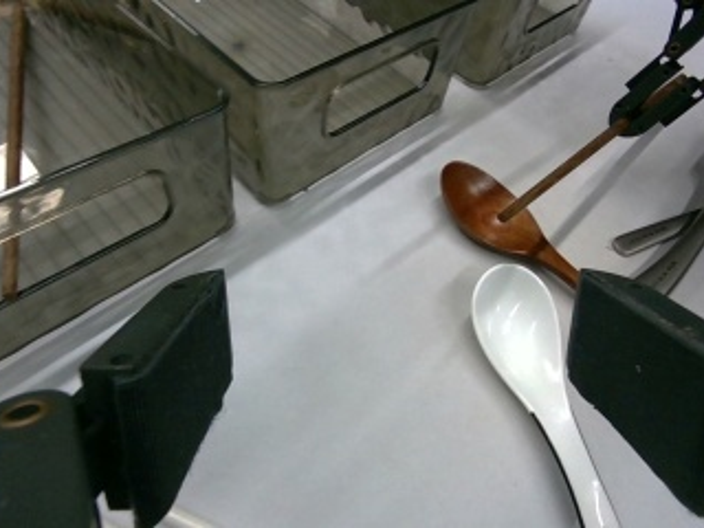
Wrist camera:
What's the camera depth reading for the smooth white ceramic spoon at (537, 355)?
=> 21.4 centimetres
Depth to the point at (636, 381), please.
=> 7.9 centimetres
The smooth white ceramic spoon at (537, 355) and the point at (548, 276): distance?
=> 5.5 centimetres
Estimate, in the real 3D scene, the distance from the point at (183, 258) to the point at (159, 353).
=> 17.2 centimetres
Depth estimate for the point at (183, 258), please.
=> 23.2 centimetres
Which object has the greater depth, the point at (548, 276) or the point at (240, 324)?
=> the point at (548, 276)
